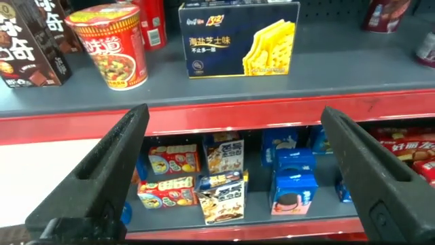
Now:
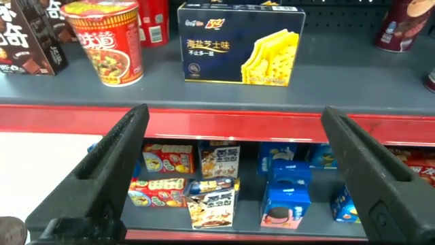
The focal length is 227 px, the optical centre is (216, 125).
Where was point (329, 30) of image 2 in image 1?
[318, 19]
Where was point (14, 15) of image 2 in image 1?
[20, 29]
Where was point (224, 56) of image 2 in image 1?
[225, 51]
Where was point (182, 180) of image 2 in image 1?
[190, 178]
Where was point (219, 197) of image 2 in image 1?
[229, 189]
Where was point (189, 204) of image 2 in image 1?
[201, 200]
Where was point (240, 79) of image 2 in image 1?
[242, 72]
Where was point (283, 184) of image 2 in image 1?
[289, 171]
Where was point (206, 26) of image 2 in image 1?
[207, 24]
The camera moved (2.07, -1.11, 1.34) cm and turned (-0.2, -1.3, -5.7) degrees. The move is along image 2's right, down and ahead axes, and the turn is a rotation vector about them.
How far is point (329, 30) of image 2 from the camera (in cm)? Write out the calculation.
Same point in image 1: (318, 19)
Lens distortion: small
Corrected for the turn = (318, 19) rotated by (0.2, 1.3, 5.7) degrees = (335, 28)
Disparity in x = 335 - 329 = 6 px, too small to triangulate
Estimated depth ≈ 51.1 cm
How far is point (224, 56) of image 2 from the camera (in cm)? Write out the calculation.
Same point in image 1: (225, 51)
Lens distortion: small
Corrected for the turn = (225, 51) rotated by (0.2, 1.3, 5.7) degrees = (238, 52)
Disparity in x = 238 - 224 = 14 px
Pixels from centre = 238 - 216 = 22 px
Depth = (focal length · move right - pixels from centre · move ahead) / disparity = (227 · 2.07 - 22 · 1.34) / 14 = (469.89 - 29.48) / 14 = 440.41 / 14 = 31.5 cm
